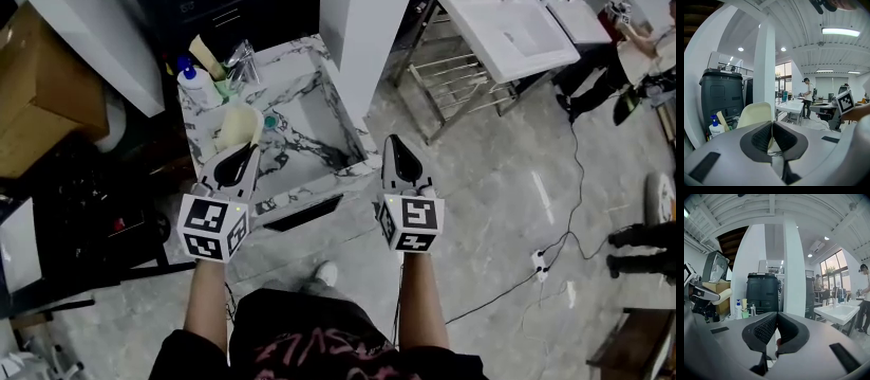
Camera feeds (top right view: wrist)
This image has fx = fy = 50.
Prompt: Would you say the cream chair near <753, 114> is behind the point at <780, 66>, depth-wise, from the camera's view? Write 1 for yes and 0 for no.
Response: 0

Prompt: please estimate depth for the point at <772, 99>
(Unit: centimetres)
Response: 72.1 centimetres.

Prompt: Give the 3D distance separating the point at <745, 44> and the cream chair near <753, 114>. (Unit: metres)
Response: 5.322 metres.

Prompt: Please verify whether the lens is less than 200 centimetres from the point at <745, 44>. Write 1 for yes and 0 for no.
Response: 0

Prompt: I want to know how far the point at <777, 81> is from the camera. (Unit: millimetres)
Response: 6233 millimetres.

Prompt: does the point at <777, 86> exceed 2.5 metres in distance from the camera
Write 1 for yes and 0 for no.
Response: 1

